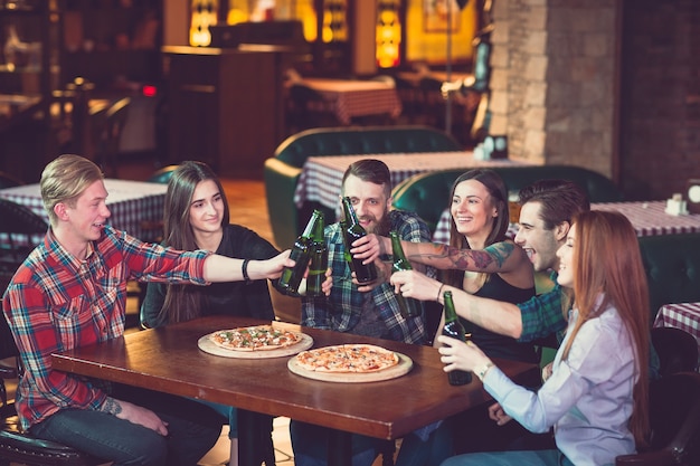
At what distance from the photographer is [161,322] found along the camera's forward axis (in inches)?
156

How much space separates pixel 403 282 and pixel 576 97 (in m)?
5.29

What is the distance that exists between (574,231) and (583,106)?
18.2 ft

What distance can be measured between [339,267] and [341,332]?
290 millimetres

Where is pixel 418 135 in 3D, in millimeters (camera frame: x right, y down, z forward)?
(463, -655, 8281)

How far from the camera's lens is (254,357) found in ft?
10.8

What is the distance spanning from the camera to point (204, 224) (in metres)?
3.92

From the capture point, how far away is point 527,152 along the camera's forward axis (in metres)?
8.38

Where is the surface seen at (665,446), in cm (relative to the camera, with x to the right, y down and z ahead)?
(76, 51, 295)

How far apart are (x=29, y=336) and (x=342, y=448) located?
0.91m

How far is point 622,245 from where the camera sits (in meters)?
2.88

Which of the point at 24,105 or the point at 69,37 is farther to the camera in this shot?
the point at 69,37

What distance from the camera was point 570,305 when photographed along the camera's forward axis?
10.8 feet

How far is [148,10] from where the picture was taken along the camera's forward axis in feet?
46.4

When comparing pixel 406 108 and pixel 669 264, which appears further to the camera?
pixel 406 108

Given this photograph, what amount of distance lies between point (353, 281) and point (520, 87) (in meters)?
4.87

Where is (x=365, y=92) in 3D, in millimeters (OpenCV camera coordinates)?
(168, -1567, 13688)

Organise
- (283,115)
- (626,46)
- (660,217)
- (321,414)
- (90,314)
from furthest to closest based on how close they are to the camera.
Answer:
(283,115) → (626,46) → (660,217) → (90,314) → (321,414)

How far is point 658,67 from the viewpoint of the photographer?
29.6ft

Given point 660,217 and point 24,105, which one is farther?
point 24,105

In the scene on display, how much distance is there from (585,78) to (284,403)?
5.87 metres

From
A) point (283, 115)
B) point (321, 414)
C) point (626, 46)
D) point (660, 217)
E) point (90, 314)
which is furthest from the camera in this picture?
point (283, 115)

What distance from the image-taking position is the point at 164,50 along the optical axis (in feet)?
42.2
